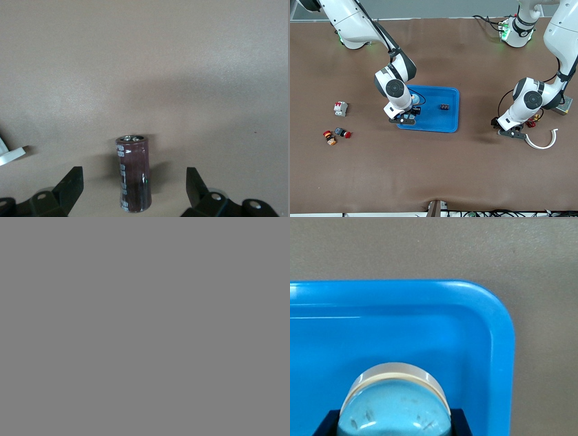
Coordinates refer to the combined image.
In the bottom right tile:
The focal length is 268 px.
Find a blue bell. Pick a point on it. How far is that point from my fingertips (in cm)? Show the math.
Where the fingertips would meet: pixel (395, 420), depth ≈ 16.4 cm
Blue bell: pixel (395, 423), depth ≈ 11.6 cm
Forward = object depth - fingertip depth = 11.6 - 16.4 = -4.8 cm
Right of the fingertips ≈ 0.3 cm
Down from the fingertips ≈ -1.6 cm
Total distance = sqrt(forward^2 + right^2 + down^2) = sqrt((-4.8)^2 + 0.3^2 + (-1.6)^2) = 5.1 cm
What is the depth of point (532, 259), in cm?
17.8
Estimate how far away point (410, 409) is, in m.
0.119
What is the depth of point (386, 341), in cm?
18.2
